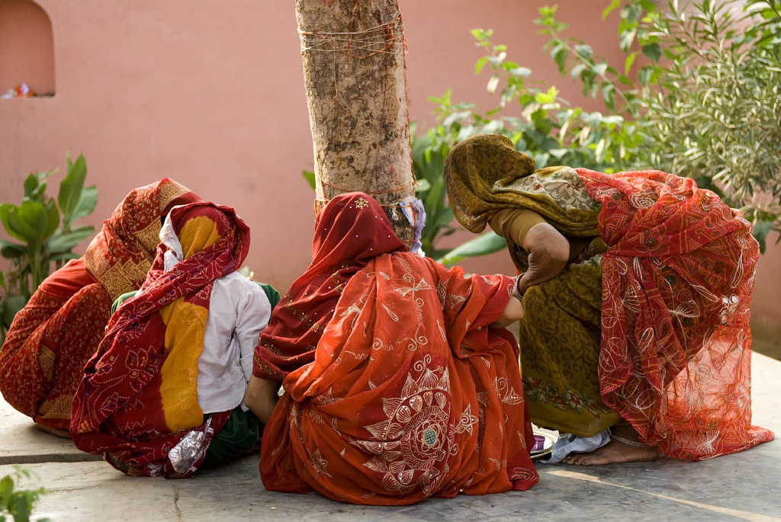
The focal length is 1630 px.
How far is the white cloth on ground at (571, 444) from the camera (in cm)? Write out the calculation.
Edge pixels: (540, 461), (610, 438)
Real span ≈ 30.2 cm
Apparent span = sqrt((610 - 540)^2 + (461 - 438)^2) = 74 px
Depth = focal length * real span / apparent span = 1630 * 30.2 / 74 = 665.2 cm
